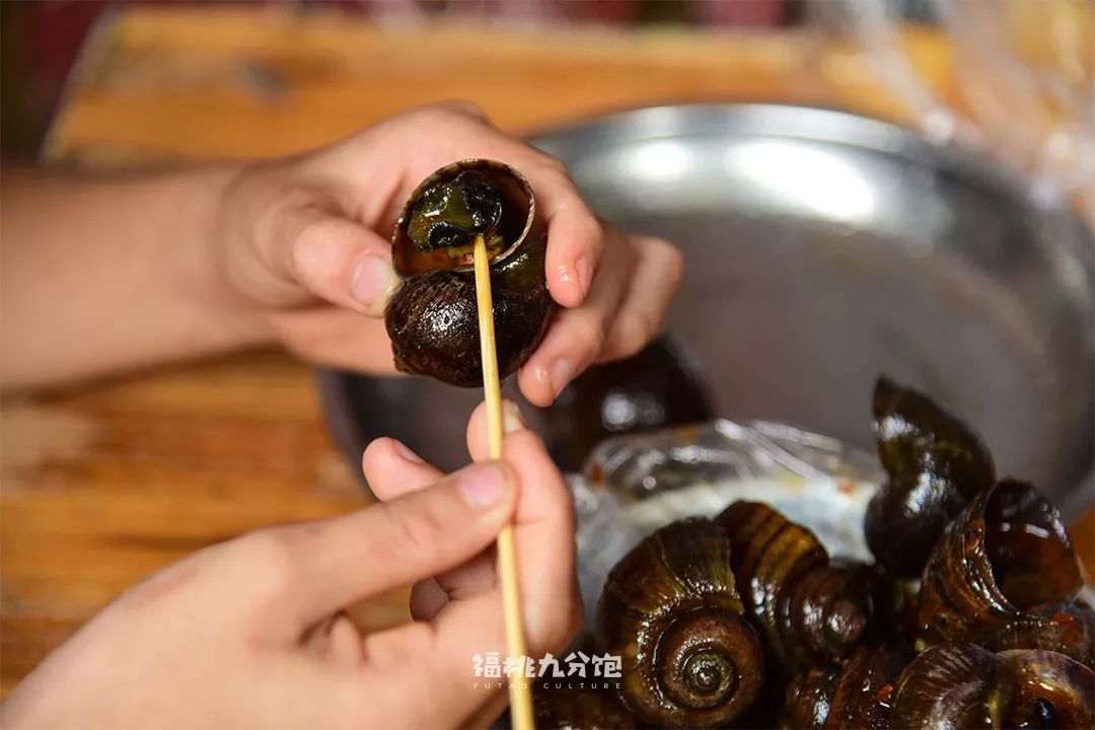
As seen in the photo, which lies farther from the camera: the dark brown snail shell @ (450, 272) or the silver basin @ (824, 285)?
The silver basin
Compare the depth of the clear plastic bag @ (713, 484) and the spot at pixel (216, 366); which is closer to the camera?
The clear plastic bag @ (713, 484)
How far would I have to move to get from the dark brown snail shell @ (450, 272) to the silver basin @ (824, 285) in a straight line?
9.3 inches
